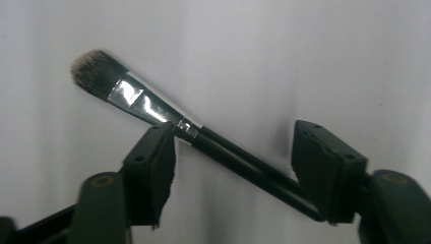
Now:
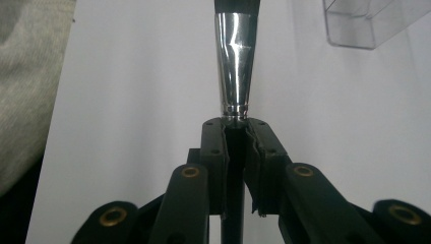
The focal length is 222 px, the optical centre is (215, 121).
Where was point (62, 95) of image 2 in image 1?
out of view
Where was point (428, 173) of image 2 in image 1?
out of view
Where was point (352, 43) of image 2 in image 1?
out of view
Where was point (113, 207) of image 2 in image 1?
on the gripper
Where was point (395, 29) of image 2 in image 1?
out of view
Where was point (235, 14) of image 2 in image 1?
moved
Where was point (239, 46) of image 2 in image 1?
moved
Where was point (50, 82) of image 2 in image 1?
out of view
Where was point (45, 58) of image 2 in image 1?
out of view
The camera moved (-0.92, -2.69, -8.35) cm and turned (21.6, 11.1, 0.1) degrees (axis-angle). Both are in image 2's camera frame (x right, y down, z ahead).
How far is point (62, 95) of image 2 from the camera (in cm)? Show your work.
Same point in image 1: out of view, so can't triangulate
Depth ≈ 19.6 cm
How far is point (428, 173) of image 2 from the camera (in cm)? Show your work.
Same point in image 1: out of view, so can't triangulate
Depth ≈ 22.2 cm
